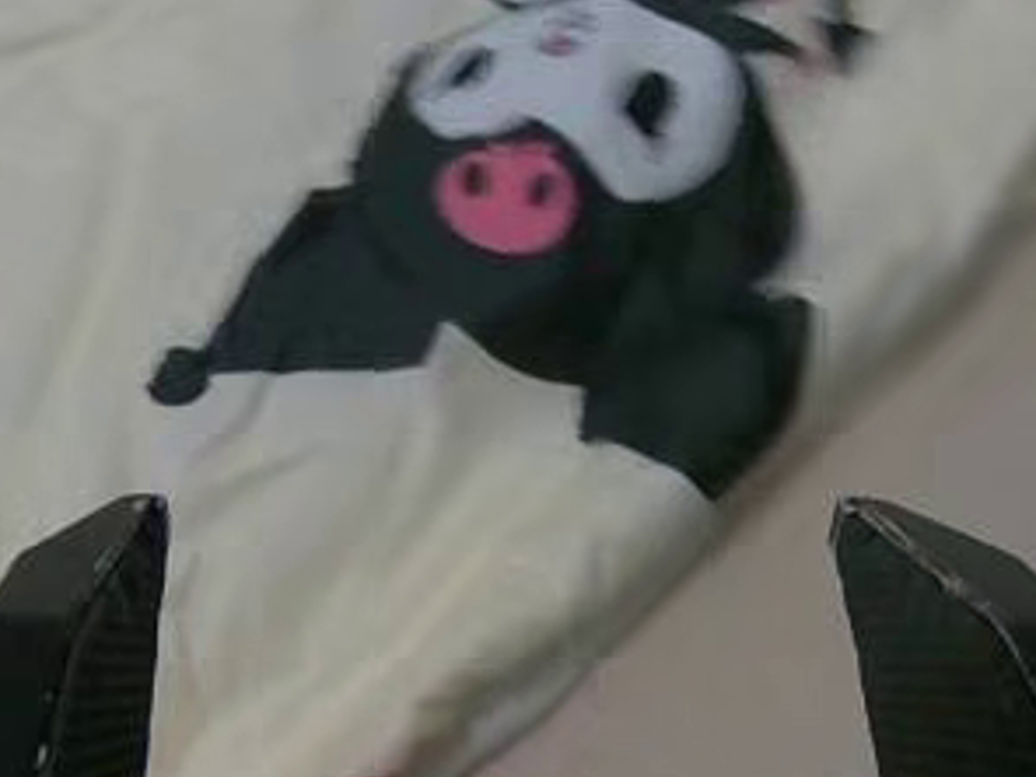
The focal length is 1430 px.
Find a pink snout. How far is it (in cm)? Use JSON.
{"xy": [502, 194], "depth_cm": 42.1}
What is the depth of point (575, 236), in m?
0.416
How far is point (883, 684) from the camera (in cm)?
10.6
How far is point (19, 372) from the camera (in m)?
0.397
